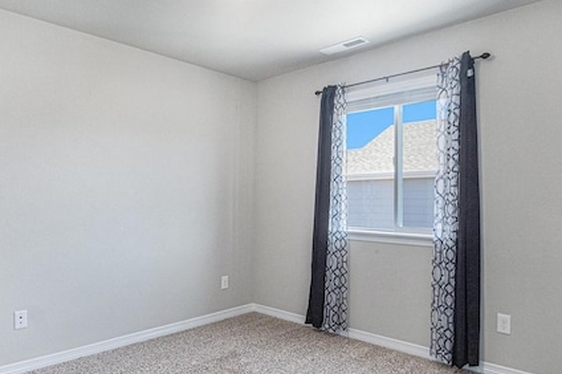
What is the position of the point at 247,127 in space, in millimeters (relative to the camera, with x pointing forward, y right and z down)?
(4354, -348, -595)

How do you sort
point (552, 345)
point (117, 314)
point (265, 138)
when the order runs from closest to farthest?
point (552, 345) < point (117, 314) < point (265, 138)

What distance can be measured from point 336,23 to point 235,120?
1560mm

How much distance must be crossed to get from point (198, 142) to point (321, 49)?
1338mm

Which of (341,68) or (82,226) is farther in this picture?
(341,68)

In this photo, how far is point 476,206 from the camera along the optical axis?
2896 mm

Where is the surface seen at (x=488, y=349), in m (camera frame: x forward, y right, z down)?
(2.87, 1.34, 1.06)

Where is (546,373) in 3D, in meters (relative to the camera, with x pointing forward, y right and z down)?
(2.65, 1.58, 1.11)

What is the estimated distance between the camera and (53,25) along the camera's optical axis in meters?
2.93

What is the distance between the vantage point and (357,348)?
3.33 meters

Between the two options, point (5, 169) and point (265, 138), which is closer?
point (5, 169)

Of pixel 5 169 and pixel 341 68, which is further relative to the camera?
pixel 341 68

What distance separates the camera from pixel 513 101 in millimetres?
2818

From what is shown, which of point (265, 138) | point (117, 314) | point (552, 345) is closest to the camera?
point (552, 345)

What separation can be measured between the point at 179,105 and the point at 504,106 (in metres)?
2.49

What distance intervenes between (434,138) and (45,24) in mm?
2862

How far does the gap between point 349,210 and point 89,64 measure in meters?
2.35

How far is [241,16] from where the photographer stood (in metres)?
2.87

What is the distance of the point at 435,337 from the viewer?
302 centimetres

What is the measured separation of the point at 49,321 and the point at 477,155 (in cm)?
312

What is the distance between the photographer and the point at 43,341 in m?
2.84

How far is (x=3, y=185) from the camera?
8.75 feet

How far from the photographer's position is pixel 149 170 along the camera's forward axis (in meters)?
3.50
